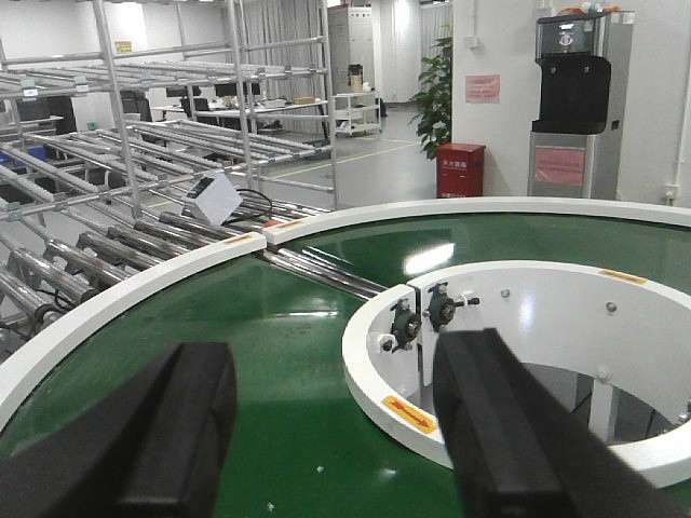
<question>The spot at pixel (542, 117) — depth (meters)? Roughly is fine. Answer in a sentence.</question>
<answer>Looking through the camera, the spot at pixel (542, 117) is about 3.29 m away.</answer>
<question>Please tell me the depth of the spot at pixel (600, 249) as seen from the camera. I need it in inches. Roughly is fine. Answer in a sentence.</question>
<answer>The distance between the lens and the spot at pixel (600, 249) is 50 in.</answer>
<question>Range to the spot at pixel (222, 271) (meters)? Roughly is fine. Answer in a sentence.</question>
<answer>The camera is separated from the spot at pixel (222, 271) by 1.29 m.</answer>
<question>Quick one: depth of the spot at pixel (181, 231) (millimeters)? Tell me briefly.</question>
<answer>The depth of the spot at pixel (181, 231) is 1732 mm.</answer>
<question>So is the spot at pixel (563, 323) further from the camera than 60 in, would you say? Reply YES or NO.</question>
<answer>NO</answer>
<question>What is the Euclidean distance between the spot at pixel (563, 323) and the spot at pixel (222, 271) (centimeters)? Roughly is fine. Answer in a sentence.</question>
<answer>The 3D distance between the spot at pixel (563, 323) and the spot at pixel (222, 271) comes to 77 cm.</answer>
